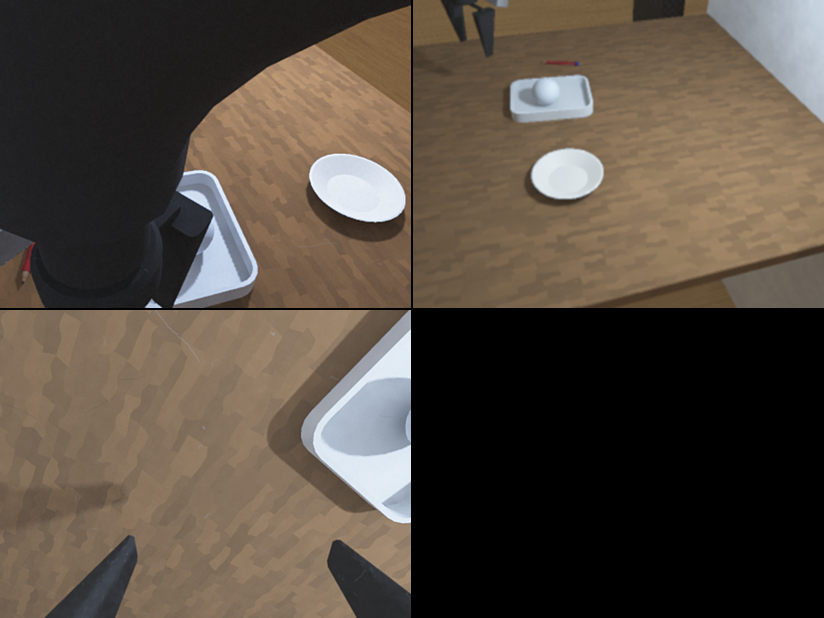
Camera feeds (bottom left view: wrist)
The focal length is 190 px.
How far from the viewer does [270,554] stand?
0.800ft

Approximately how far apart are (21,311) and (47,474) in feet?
0.509

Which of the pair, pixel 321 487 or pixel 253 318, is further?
pixel 321 487

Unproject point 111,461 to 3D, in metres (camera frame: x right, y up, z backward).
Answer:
(-0.103, 0.002, -0.211)

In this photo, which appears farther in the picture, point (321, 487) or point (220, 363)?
point (321, 487)

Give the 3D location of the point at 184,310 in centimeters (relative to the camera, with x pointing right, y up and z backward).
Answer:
(-1.7, 12.7, -15.9)

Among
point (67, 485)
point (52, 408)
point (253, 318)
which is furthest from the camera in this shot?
point (67, 485)

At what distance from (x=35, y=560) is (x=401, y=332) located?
46.4 centimetres

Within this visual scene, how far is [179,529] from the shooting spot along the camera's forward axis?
0.238 m

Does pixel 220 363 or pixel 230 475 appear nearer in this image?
pixel 220 363

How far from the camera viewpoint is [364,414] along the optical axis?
0.177 meters

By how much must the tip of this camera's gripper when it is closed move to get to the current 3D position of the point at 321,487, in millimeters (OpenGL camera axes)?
(112, 21, -102)

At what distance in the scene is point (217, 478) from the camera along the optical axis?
0.211 metres

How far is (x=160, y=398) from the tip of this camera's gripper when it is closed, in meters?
0.146

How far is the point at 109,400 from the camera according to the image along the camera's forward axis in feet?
0.617

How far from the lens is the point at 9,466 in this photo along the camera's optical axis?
0.219 metres

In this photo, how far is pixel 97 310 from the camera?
16.2cm

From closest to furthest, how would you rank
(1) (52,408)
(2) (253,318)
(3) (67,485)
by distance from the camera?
(2) (253,318) → (1) (52,408) → (3) (67,485)

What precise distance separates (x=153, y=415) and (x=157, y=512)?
0.113 metres

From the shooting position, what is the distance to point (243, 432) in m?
0.192

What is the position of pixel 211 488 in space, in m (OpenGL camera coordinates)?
(0.007, -0.027, -0.215)

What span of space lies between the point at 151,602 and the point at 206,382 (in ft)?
1.029

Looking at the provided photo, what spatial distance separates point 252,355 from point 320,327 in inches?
2.23

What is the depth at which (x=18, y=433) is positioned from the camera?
8.07 inches

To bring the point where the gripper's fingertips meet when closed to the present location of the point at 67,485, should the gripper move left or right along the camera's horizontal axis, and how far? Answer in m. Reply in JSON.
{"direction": "left", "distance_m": 0.175}

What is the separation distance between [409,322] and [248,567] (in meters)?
0.280
